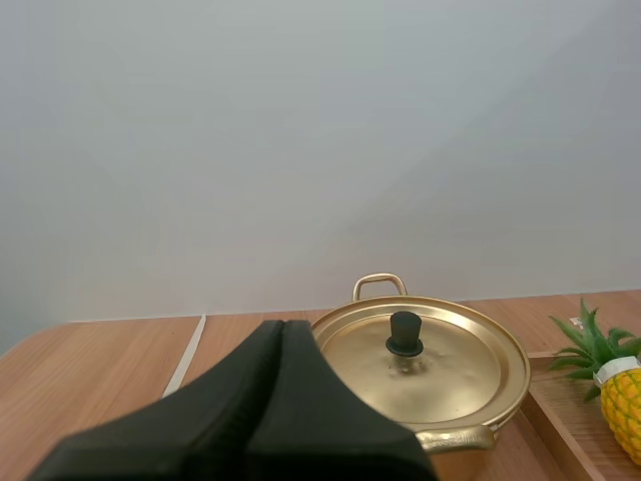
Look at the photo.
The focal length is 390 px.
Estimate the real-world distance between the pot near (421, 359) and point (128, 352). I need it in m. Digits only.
0.340

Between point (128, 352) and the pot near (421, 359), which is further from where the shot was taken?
point (128, 352)

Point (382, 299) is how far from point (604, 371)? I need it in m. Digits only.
0.185

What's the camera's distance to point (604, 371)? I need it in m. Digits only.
0.298

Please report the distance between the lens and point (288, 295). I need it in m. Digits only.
0.512

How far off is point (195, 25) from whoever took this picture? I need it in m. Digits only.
0.398

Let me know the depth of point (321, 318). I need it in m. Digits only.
0.344

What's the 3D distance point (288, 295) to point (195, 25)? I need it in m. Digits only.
0.326

